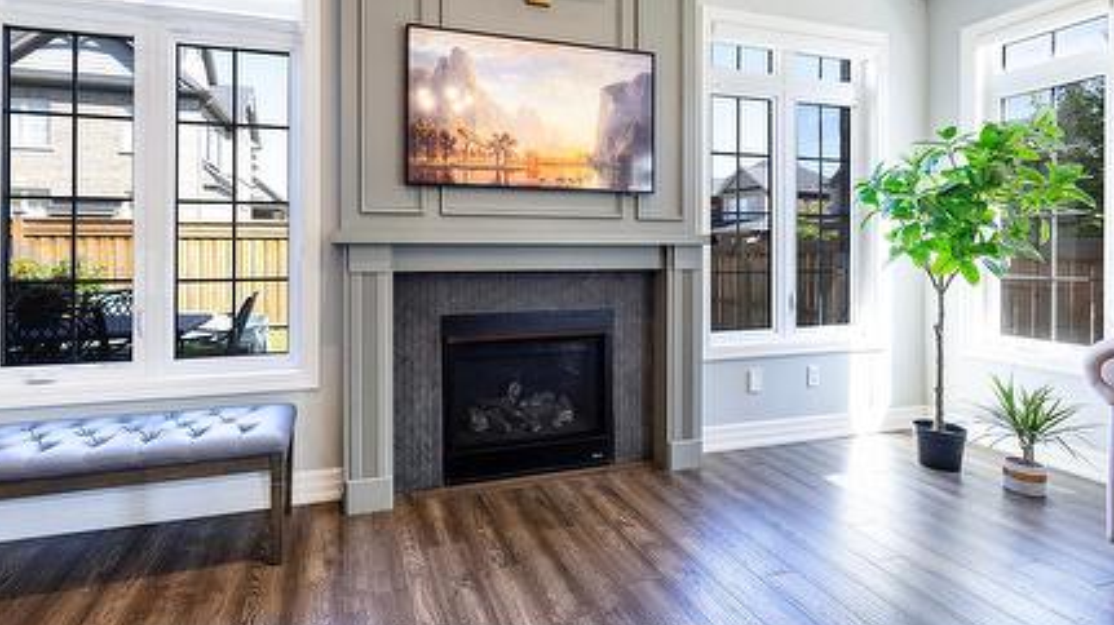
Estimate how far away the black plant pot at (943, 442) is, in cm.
318.2
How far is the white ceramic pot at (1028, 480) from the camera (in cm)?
285.3
